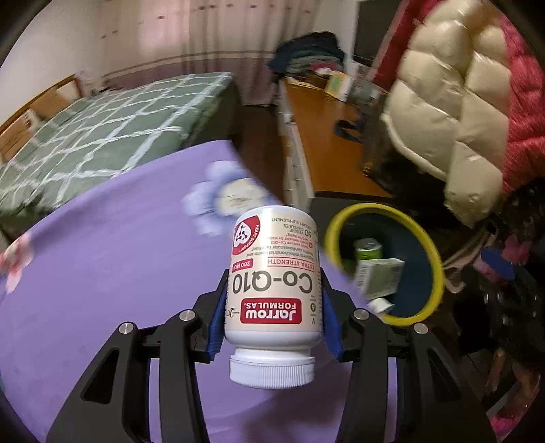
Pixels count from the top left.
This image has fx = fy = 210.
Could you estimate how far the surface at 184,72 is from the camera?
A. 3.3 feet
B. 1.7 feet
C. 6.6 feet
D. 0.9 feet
C.
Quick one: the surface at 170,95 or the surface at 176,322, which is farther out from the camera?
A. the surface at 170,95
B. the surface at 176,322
A.
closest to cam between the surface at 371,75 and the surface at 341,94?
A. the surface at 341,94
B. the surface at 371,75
B.
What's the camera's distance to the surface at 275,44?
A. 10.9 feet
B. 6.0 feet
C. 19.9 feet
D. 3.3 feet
B.
